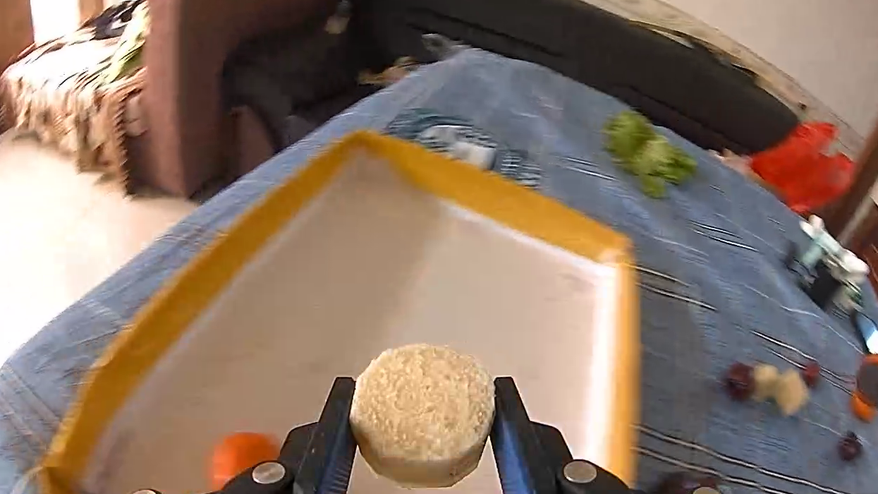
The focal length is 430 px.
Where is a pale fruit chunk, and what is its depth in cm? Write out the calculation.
Pixel: (420, 417)
Edges: (353, 401), (489, 429)
Span in the image = sqrt((489 - 353)**2 + (429 - 401)**2) = 139 px
Actual span ~ 3.3 cm
Depth = focal length * actual span / span in the image = 430 * 3.3 / 139 = 10.2 cm
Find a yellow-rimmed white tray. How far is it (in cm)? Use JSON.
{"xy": [385, 245], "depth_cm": 29.5}
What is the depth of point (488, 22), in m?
1.347
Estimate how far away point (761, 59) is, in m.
1.177
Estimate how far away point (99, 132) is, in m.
1.214
